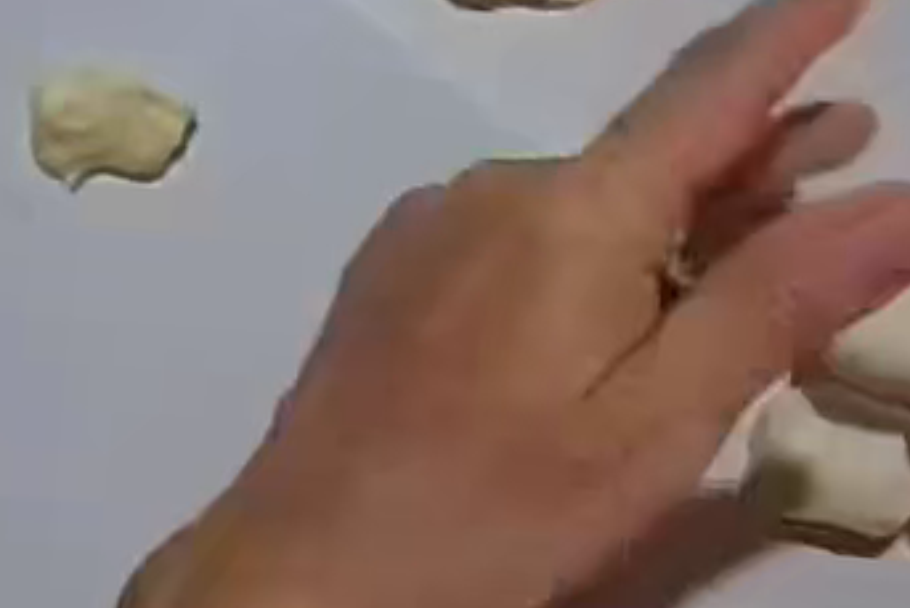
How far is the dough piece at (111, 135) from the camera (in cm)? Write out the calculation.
Endpoints: (28, 127), (197, 127)
True size ≈ 3.8 cm
Size in pixels = 197 − 28 = 169 px
Focal length ≈ 1710 px
Depth = focal length × true size ÷ size in pixels = 1710 × 3.8 ÷ 169 = 38.4 cm
